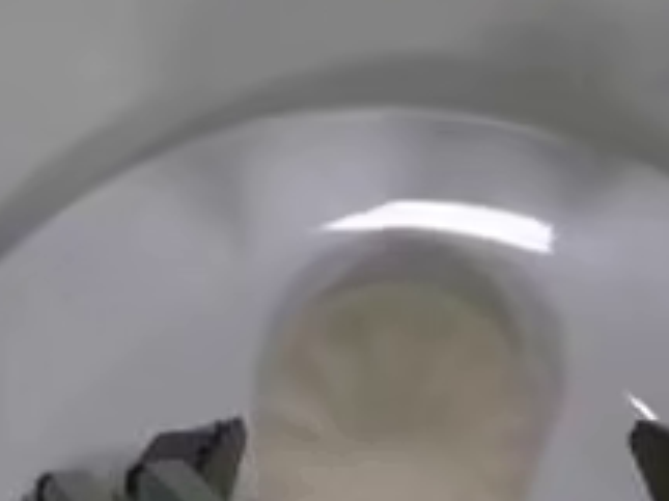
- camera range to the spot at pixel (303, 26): 31 centimeters
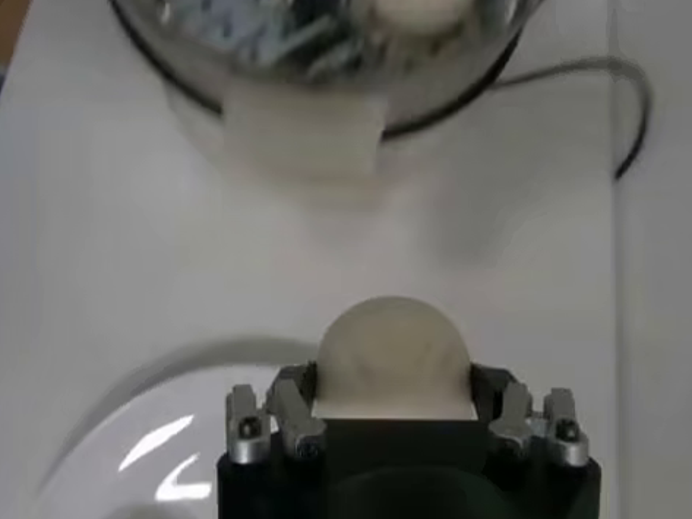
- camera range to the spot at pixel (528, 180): 50 centimeters
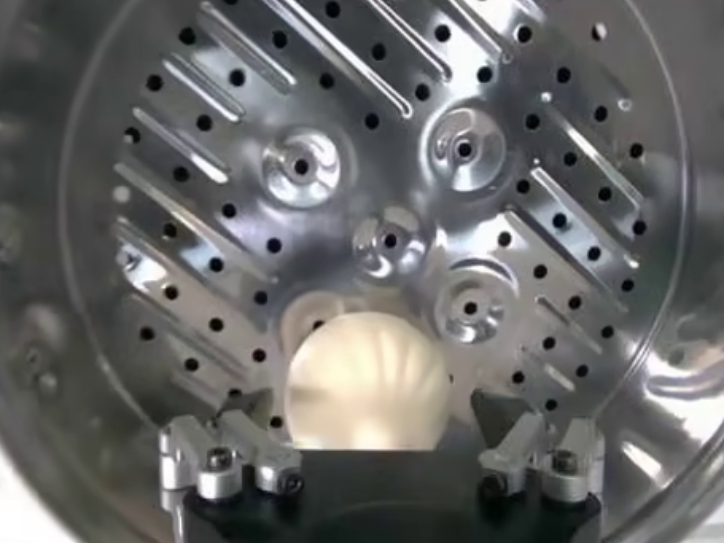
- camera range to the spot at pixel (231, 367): 24 centimeters
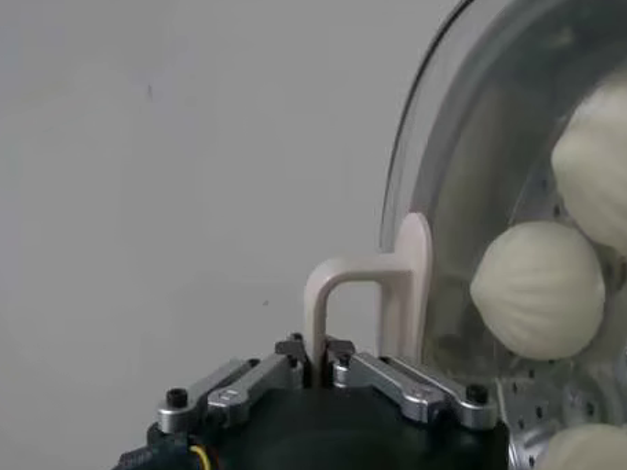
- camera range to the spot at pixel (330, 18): 48 centimeters
